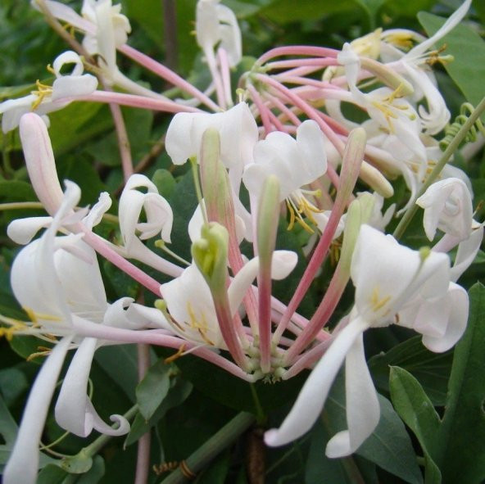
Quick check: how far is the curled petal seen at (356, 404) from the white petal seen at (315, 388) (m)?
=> Best guess: 0.013m.
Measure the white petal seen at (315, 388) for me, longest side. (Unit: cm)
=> About 2.4cm.
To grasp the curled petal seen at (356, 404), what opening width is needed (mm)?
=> 6mm
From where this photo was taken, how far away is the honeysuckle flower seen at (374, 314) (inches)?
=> Maybe 6.9in.
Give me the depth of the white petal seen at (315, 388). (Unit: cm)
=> 16.1cm.
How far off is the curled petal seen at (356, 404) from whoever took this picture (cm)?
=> Roughly 17.1cm.
